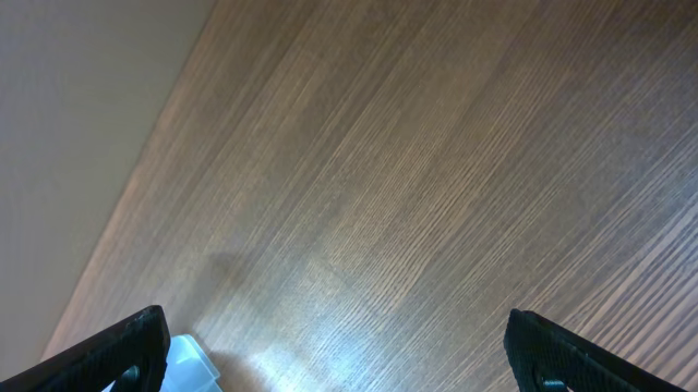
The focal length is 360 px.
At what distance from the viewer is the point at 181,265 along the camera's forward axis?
1.438ft

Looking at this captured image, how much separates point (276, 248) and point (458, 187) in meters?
0.20

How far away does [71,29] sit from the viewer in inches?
13.71

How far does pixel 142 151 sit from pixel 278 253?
0.833ft

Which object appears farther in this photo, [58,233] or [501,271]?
[58,233]

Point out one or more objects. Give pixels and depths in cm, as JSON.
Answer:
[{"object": "container", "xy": [192, 365], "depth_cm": 39.5}]

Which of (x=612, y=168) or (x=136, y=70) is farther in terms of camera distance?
(x=136, y=70)

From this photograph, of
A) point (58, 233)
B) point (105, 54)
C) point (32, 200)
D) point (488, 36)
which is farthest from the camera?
point (58, 233)

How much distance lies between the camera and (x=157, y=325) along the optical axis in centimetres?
8.9

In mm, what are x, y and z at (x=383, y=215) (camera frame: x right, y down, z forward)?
(36, 20, 340)

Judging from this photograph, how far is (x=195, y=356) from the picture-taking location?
0.41 m

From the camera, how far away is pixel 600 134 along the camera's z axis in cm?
27.4

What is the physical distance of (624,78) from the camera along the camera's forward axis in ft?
0.89

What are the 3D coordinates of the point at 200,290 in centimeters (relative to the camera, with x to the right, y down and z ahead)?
(-17.5, 11.5, 42.5)

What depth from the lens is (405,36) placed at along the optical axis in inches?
13.41

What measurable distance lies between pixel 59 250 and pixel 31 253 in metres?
0.03

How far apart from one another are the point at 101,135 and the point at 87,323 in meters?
0.28

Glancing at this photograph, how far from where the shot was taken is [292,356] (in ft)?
1.22
